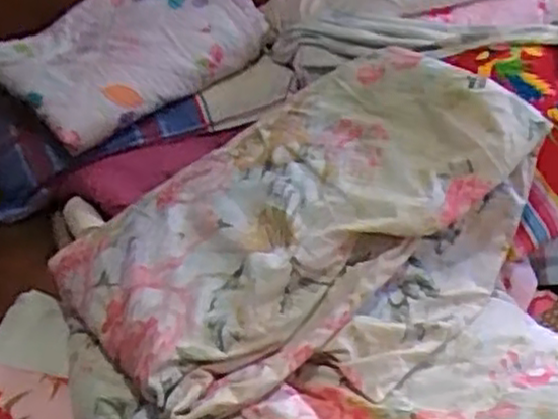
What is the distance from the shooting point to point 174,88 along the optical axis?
136.0cm

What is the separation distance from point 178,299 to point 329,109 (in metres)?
0.31

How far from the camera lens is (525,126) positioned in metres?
0.84

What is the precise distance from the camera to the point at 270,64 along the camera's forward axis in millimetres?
1464

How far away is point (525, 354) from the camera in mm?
803

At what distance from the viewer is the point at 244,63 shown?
4.770ft

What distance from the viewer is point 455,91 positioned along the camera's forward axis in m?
0.85

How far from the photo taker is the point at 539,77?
1031mm

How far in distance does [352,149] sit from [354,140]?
0.048ft

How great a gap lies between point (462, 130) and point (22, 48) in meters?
0.85

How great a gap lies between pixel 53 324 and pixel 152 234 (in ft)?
0.81

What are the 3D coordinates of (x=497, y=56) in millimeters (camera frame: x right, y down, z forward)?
(324, -227, 1101)

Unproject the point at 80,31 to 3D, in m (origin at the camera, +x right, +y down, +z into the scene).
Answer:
(-0.353, -0.317, 1.412)

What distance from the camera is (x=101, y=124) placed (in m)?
1.32

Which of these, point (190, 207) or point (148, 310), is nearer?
point (148, 310)

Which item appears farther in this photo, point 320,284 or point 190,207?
point 190,207

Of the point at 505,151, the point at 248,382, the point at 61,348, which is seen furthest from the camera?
the point at 61,348

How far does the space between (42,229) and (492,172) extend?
2.810ft

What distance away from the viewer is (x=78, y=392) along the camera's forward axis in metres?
0.87

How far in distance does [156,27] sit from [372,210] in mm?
721

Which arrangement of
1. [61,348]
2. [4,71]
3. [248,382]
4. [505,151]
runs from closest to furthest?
[248,382] < [505,151] < [61,348] < [4,71]

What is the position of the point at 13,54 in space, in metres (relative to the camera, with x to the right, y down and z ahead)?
(-0.456, -0.267, 1.374)

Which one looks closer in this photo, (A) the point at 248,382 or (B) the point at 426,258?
(A) the point at 248,382
